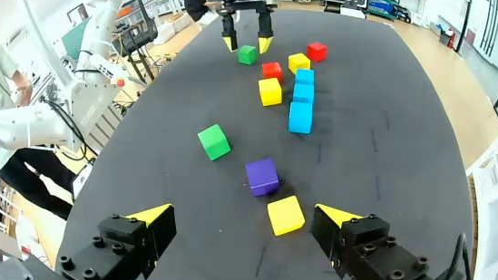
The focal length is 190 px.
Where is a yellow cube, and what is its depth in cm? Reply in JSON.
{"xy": [286, 215], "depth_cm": 17.1}
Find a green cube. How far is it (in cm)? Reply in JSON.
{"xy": [215, 144], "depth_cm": 23.5}
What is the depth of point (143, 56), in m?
1.343
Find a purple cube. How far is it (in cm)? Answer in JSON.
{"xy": [264, 180], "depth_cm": 19.7}
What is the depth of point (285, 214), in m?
0.172
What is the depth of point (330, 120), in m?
0.268
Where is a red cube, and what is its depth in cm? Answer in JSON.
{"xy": [316, 49], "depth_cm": 34.1}
